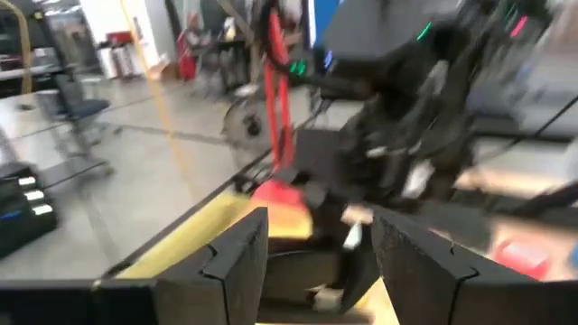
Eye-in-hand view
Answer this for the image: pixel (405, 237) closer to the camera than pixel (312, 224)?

Yes

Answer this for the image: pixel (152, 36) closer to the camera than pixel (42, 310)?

No

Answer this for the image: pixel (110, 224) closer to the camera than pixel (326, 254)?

No

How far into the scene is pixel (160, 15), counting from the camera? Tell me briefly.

512.4 cm.

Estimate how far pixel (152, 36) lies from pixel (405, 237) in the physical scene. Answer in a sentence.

That's roughly 633.1 cm.

